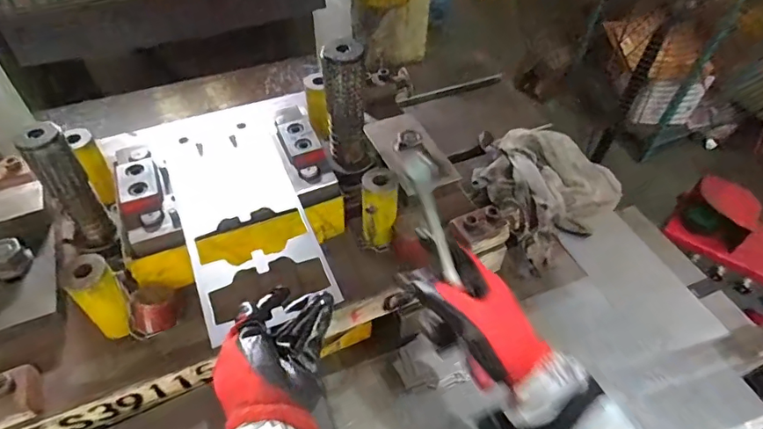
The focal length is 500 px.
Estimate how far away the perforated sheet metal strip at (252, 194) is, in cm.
53.8
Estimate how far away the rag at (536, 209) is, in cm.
80.3
